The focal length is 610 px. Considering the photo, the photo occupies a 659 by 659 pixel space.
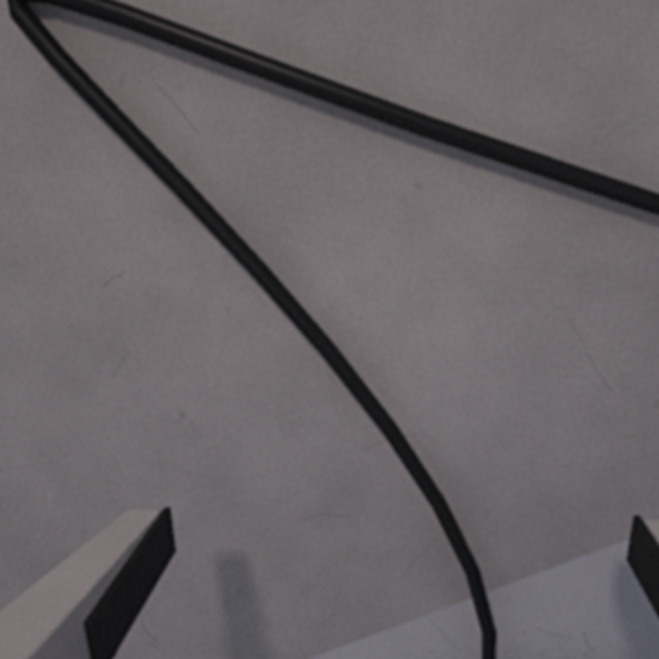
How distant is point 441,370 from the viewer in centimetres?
14.4

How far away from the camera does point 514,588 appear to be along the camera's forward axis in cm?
16.1

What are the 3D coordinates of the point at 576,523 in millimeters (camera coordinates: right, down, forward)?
(65, 51, 152)

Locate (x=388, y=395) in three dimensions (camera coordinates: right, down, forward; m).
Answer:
(0.015, 0.016, 0.148)

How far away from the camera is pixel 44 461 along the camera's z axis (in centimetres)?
16.4

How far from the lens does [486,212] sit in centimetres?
13.2

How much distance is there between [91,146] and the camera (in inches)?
5.49

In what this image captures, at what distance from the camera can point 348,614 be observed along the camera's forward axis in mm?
168

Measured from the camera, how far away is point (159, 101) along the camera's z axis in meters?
0.135

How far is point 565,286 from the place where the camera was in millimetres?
135

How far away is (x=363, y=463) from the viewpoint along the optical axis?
15.4 centimetres

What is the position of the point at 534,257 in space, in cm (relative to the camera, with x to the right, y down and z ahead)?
(4.6, -1.6, 13.4)
